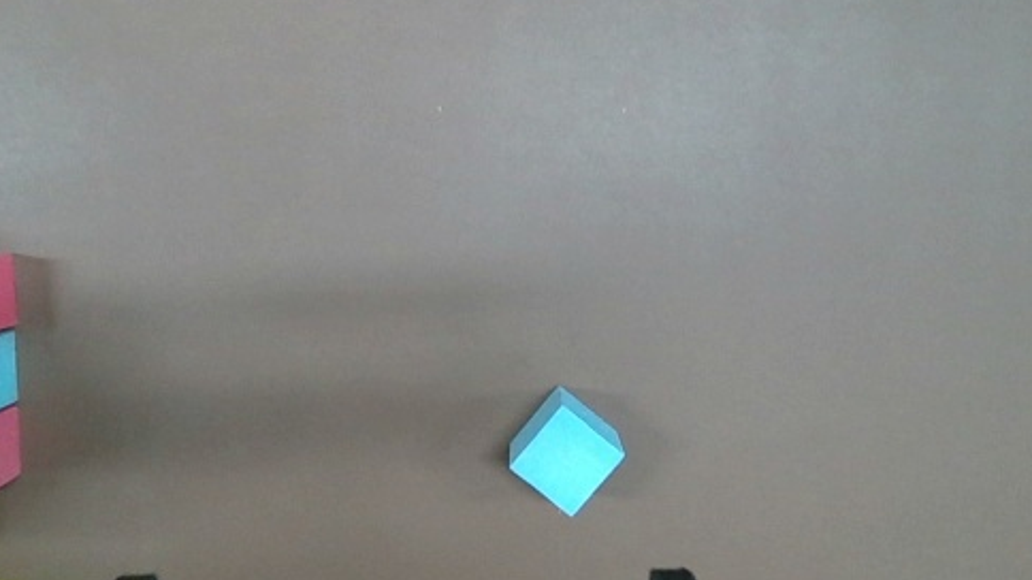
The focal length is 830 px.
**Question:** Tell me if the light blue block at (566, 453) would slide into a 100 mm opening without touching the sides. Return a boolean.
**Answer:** true

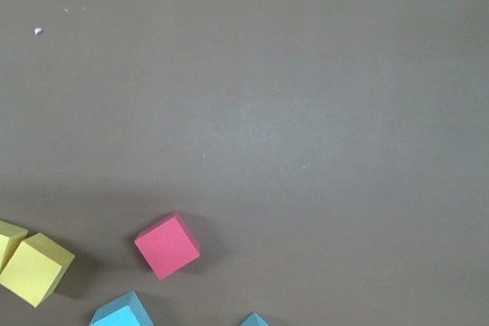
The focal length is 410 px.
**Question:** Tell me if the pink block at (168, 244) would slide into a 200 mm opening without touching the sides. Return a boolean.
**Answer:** true

